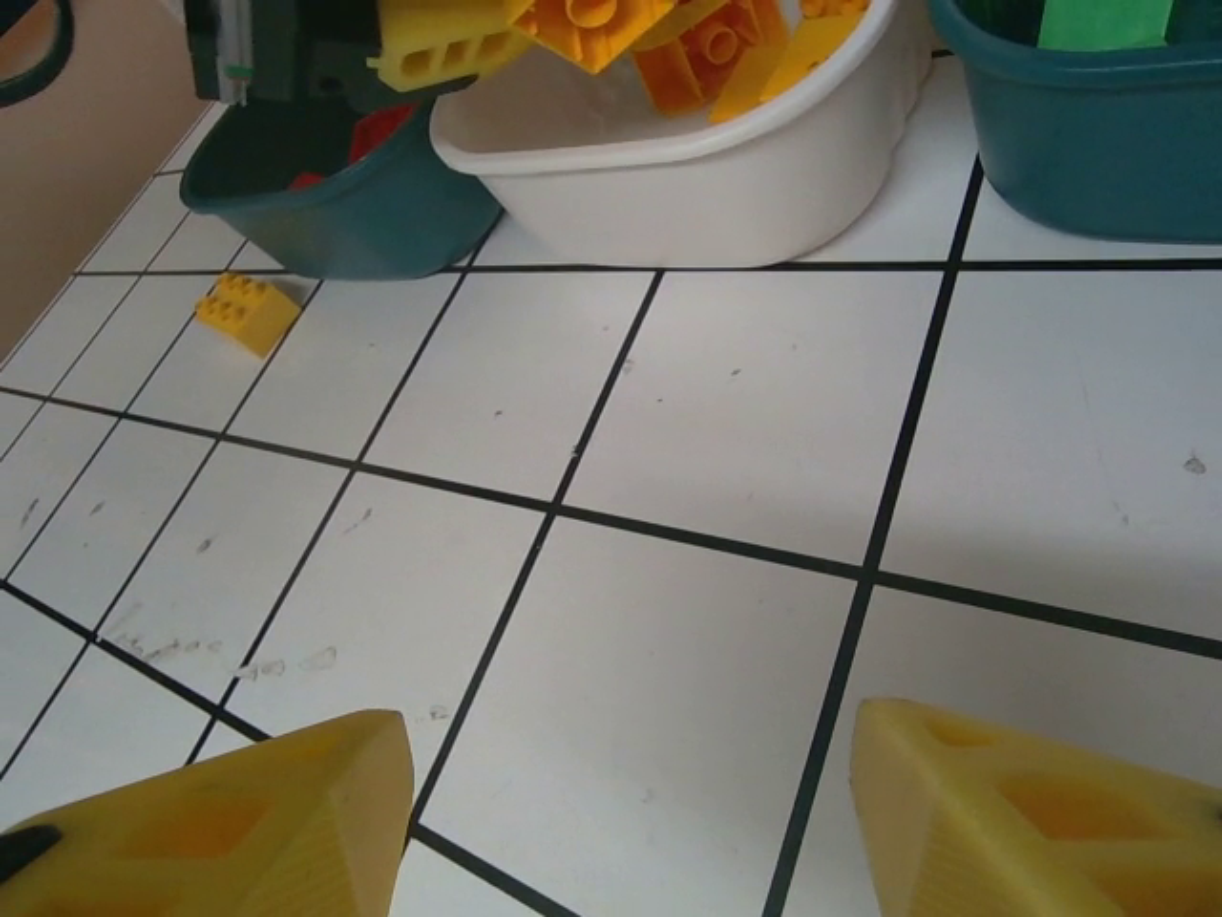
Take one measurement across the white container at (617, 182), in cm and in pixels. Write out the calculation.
True size ≈ 13.5 cm
Edges: (485, 181), (906, 119)
Apparent size = √((906 − 485)² + (181 − 119)²) = 426 px
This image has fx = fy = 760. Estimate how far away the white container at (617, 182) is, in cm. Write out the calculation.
Distance from the camera = focal length × true size / apparent size = 760 × 13.5 / 426 = 24.1 cm
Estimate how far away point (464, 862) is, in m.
0.20
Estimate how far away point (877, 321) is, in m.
0.22
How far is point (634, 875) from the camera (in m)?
0.18
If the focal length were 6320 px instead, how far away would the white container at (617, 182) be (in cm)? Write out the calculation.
Distance from the camera = focal length × true size / apparent size = 6320 × 13.5 / 426 = 200.3 cm
